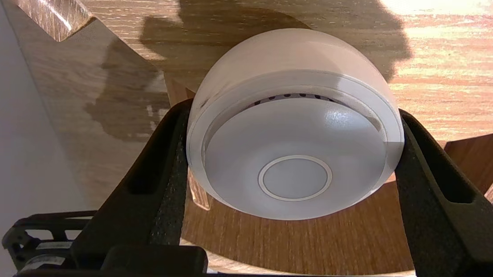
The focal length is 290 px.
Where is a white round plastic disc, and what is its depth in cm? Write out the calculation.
Location: (295, 153)
Edges: (204, 165), (385, 151)
Apparent size = √((385 − 204)² + (165 − 151)²) = 182 px
True size ≈ 6.6 cm
Depth = focal length × true size / apparent size = 290 × 6.6 / 182 = 10.5 cm
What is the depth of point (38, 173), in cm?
88.4
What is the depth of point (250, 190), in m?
0.12
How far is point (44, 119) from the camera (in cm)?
88.2
